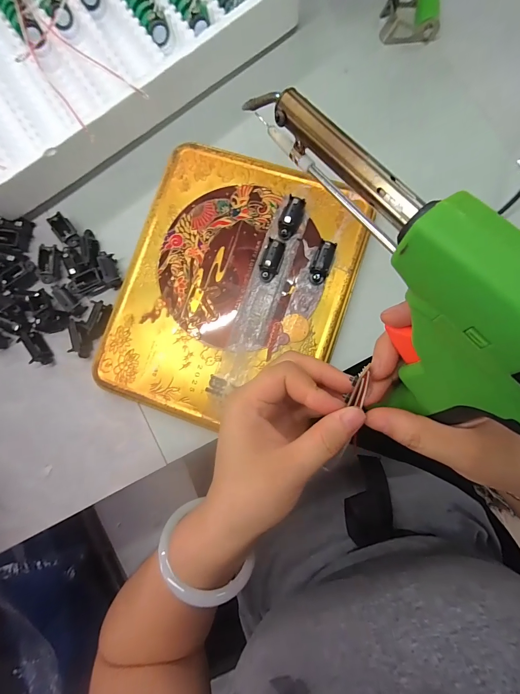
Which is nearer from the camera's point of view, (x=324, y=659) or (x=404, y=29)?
(x=324, y=659)

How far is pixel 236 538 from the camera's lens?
172 mm

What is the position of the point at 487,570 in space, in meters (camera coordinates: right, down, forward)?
(0.156, 0.153, 0.220)

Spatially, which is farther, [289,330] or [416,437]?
[289,330]

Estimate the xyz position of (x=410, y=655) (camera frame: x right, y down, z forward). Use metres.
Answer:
(0.089, 0.182, 0.189)

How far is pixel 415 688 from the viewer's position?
17.9 cm

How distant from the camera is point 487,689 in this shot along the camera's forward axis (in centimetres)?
16.8

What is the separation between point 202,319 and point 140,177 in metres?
0.177

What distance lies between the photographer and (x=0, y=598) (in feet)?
2.057

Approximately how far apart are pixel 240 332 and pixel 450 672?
24.8 centimetres

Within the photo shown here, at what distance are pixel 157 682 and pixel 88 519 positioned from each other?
0.688 metres

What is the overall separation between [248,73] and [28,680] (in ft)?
3.289

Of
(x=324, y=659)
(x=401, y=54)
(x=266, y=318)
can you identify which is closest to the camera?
(x=324, y=659)

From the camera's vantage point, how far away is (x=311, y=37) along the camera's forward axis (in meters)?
0.305

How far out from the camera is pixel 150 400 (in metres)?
0.279

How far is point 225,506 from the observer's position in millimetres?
174

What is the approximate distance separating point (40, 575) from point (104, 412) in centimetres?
67.6

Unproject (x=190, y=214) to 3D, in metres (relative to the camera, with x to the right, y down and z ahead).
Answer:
(-0.063, -0.119, 0.289)

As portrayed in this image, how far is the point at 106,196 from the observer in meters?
0.324

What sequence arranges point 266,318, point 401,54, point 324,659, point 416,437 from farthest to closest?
point 401,54 > point 266,318 > point 324,659 > point 416,437

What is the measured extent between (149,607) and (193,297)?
0.251 metres

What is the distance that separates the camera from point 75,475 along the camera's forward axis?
295 millimetres

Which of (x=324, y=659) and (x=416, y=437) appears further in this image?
(x=324, y=659)
